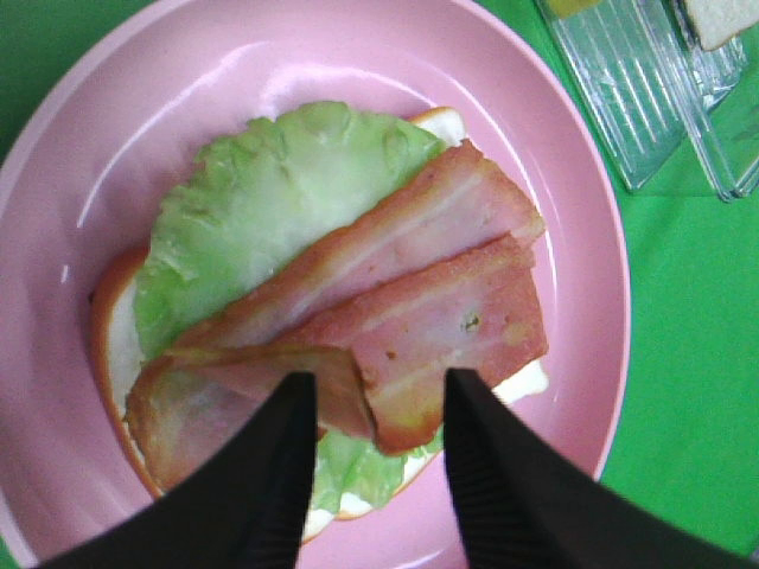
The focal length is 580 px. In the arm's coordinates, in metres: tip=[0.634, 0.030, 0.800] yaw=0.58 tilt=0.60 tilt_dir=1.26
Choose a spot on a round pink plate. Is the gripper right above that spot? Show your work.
Round pink plate: at (193, 68)
Spot straight below the gripper: (348, 398)
Error right in the image ≈ -0.026 m
Error up in the image ≈ 0.082 m
Image right, in the arm's axes = (cos(yaw), sin(yaw)) = (cos(0.58), sin(0.58)) = (0.836, 0.548)
Image up, in the arm's axes = (-sin(yaw), cos(yaw)) = (-0.548, 0.836)
Move = error right × image right + error up × image up = -0.026 × (0.836, 0.548) + 0.082 × (-0.548, 0.836) = (-0.067, 0.054) m
Target = tip + move = (0.634, 0.030) + (-0.067, 0.054) = (0.567, 0.084) m
Length of the move = √((-0.067)² + 0.054²) = 0.086 m
Lined up (within 0.02 m)? 0.086 ≥ 0.02, so no
